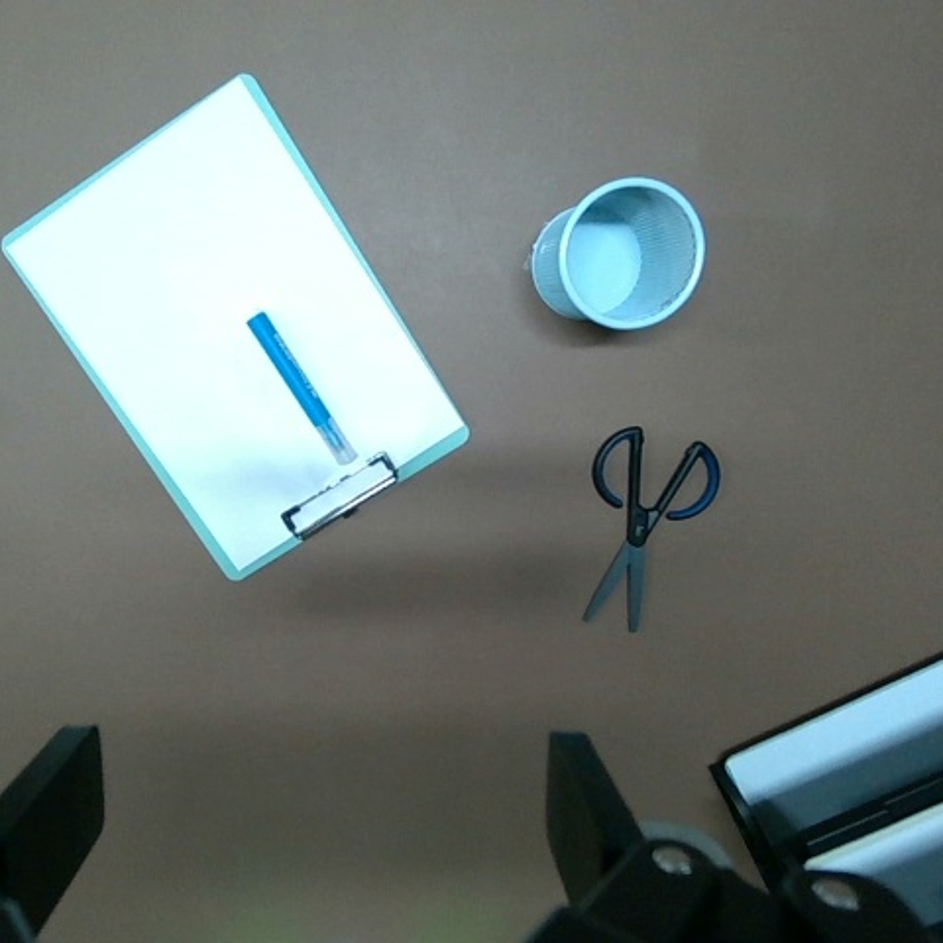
1. Work out how far the clipboard near (x=209, y=226) is from the blue marker near (x=262, y=325). (in metres) Leave out the unit.
0.083
2. the clipboard near (x=209, y=226), width
(in metres) Leave out the unit.
0.221
3. How far from the camera would you say the clipboard near (x=209, y=226) is (metres)? Leave out the unit.
0.555
4. How big is the clipboard near (x=209, y=226) along its longest side (metres)? Leave out the unit.
0.310
